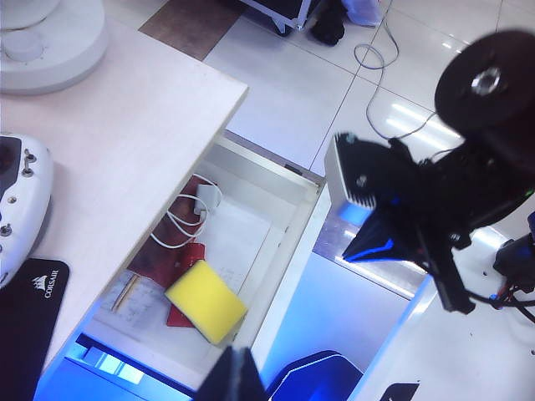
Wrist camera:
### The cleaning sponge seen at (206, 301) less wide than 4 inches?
Yes

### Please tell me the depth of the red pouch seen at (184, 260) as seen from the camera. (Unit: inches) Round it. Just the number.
23

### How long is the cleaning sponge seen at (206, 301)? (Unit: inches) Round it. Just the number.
4

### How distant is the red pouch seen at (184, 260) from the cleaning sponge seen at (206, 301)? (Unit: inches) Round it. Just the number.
3

